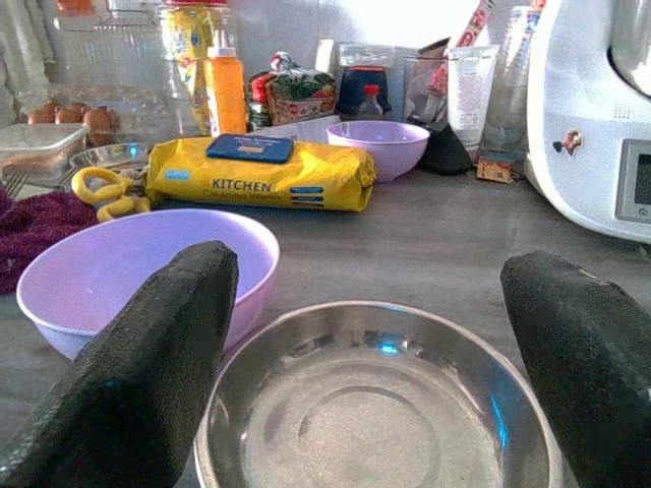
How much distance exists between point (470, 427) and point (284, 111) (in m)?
0.500

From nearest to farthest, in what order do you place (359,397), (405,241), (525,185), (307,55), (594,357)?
1. (594,357)
2. (359,397)
3. (405,241)
4. (525,185)
5. (307,55)

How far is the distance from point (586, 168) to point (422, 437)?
33.1 cm

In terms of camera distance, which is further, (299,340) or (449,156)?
(449,156)

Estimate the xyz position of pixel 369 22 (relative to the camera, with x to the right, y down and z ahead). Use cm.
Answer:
(7.3, -35.7, 67.6)

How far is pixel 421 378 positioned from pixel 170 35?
654mm

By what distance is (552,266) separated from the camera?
86 millimetres

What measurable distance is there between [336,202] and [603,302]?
36.3 centimetres

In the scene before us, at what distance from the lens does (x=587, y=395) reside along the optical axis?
0.068 meters

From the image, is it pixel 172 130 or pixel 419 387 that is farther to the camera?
pixel 172 130

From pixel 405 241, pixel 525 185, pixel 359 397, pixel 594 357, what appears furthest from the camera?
pixel 525 185

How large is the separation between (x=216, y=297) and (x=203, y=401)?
20 millimetres

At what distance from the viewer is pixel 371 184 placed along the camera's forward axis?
0.433 metres

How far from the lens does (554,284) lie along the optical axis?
0.080m

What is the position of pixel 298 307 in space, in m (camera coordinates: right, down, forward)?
(-0.020, 0.050, 0.310)

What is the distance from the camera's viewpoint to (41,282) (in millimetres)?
225

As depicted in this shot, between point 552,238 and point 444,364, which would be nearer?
point 444,364

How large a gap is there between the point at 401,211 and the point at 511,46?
307mm

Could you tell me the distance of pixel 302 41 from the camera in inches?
27.70

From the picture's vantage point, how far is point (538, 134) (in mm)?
423

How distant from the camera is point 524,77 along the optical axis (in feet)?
1.873

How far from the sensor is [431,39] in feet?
2.135

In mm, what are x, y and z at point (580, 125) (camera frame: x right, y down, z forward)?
(258, -116, 416)
